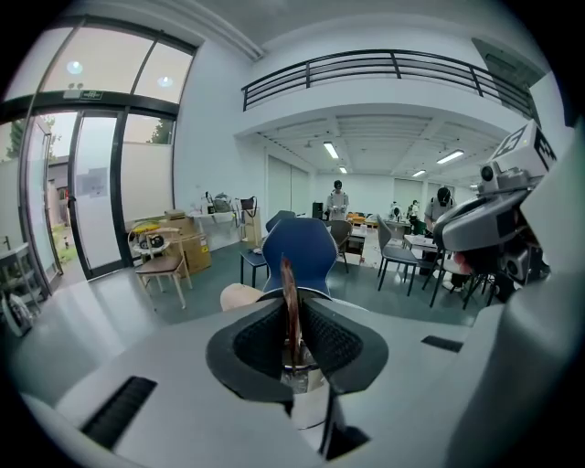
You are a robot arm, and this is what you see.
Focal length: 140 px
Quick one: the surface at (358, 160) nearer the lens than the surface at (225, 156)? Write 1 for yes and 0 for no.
0

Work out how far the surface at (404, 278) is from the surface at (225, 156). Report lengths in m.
4.05 m

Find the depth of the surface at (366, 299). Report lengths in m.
1.33 m

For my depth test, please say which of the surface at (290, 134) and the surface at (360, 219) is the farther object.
the surface at (360, 219)

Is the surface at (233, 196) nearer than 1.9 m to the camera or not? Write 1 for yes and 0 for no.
0

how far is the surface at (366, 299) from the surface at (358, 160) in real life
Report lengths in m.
5.34 m

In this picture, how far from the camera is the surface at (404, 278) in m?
1.55 m

